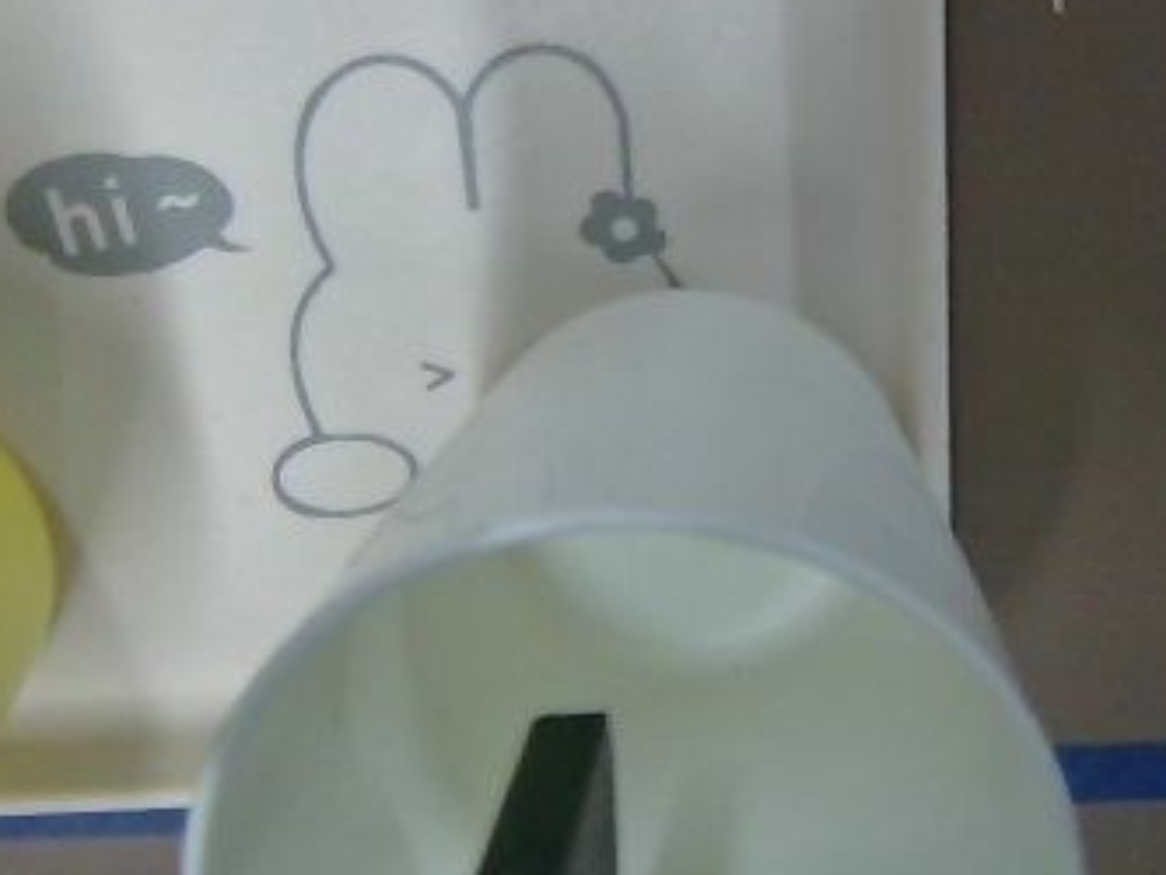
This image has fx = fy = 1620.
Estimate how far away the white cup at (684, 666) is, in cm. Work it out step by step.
Actual size ≈ 6.2 cm
Edges: (267, 666), (1006, 666)
Size in pixels = 1006 - 267 = 739 px
Depth = focal length · actual size / size in pixels = 1620 · 6.2 / 739 = 13.6 cm
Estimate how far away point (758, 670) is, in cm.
21.6
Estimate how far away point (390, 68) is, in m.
0.20
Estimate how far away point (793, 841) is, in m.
0.18
